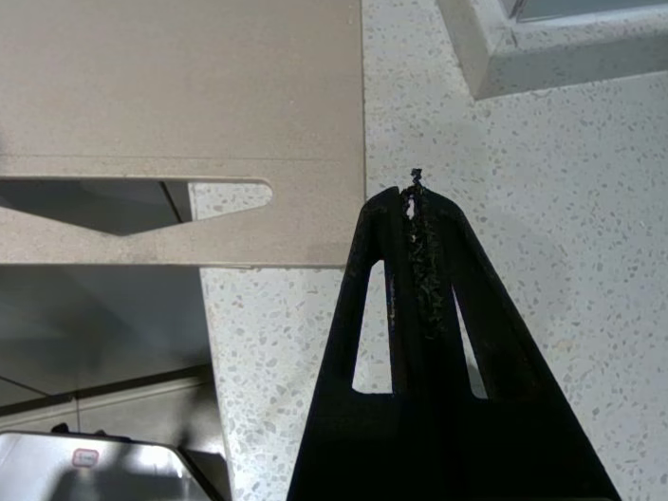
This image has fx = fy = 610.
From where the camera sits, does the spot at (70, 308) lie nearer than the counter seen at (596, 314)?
No.
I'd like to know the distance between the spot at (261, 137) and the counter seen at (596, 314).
0.198 meters.
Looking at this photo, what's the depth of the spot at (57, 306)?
0.628 meters.
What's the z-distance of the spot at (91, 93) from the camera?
0.340 meters.
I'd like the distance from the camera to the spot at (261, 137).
0.331 meters.
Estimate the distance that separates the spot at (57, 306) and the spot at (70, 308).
0.016 meters.
